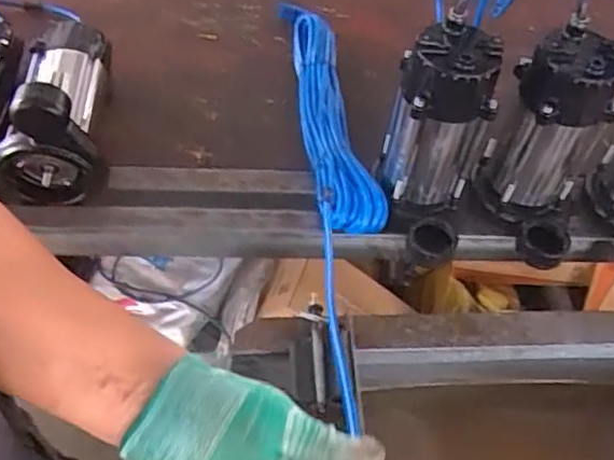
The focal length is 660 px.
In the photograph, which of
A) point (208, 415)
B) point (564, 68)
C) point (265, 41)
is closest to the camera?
point (208, 415)

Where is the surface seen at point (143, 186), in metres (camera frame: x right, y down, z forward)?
(-0.197, -0.053, 0.797)

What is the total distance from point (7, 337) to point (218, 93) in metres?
0.556

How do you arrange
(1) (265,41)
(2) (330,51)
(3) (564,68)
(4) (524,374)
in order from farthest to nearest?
1. (1) (265,41)
2. (2) (330,51)
3. (4) (524,374)
4. (3) (564,68)

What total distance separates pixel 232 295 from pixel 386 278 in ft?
1.185

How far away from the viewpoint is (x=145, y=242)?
77.0cm

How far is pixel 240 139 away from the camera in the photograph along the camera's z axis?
2.803 ft

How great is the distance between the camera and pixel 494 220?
78.0cm

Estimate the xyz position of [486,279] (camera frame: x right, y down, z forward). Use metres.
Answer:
(0.409, 0.111, 1.503)

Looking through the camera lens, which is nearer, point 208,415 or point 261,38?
point 208,415

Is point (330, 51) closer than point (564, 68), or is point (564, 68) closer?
point (564, 68)

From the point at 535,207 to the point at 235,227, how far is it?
0.354m

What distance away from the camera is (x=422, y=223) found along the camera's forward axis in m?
0.762

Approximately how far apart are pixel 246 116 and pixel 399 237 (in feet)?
0.879

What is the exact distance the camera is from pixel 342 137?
2.593 ft

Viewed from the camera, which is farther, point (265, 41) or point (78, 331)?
point (265, 41)

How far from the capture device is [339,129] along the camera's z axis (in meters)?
0.800

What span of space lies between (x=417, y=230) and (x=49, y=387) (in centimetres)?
47.3

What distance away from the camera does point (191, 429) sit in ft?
1.237

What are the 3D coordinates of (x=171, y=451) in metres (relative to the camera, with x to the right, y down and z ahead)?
(-0.076, 0.125, 0.379)

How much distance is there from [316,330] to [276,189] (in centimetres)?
19.9

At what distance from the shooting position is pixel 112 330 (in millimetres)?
400

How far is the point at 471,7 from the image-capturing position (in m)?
0.637
